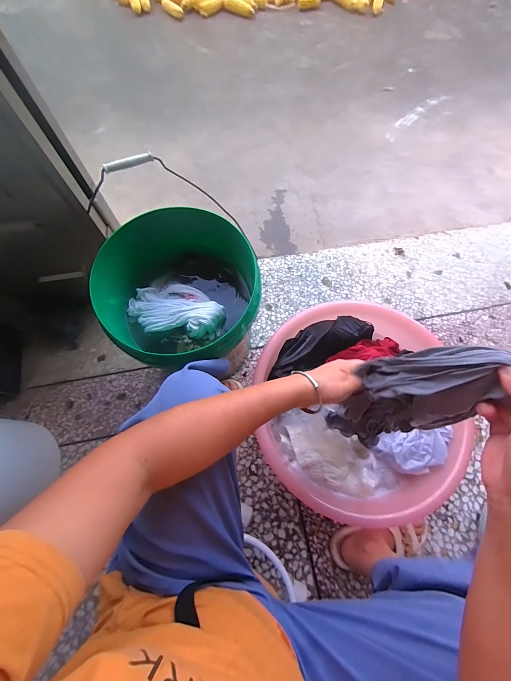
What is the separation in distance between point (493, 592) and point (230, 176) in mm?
1252

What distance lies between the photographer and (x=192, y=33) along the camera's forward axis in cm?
151.7

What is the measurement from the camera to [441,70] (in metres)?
1.354

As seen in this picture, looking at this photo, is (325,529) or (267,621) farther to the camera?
(325,529)

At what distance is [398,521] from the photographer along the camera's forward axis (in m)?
0.563

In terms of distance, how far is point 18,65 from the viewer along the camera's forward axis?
41.7 centimetres

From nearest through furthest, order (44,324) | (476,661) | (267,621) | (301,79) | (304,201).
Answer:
(476,661)
(267,621)
(44,324)
(304,201)
(301,79)

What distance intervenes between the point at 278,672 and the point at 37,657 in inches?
11.49

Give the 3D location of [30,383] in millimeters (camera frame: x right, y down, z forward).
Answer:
(-674, 127, 838)

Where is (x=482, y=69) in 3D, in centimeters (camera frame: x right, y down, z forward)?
(113.5, -135.9, 140.1)

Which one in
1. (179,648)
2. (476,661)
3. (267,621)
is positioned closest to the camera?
(476,661)

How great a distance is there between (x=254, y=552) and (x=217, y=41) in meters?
2.237

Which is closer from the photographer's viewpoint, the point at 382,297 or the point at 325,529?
the point at 325,529

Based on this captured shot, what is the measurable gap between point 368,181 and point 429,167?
0.273 m

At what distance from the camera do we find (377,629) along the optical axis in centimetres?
38.4

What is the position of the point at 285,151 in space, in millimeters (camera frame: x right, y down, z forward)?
(125, -782, 1156)

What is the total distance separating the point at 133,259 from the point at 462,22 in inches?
93.37

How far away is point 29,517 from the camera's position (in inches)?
8.49

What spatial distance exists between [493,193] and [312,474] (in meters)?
1.275

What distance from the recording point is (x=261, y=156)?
3.753 ft

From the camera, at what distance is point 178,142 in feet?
3.803

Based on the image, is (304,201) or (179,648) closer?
(179,648)

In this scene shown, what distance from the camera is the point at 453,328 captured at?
0.888m
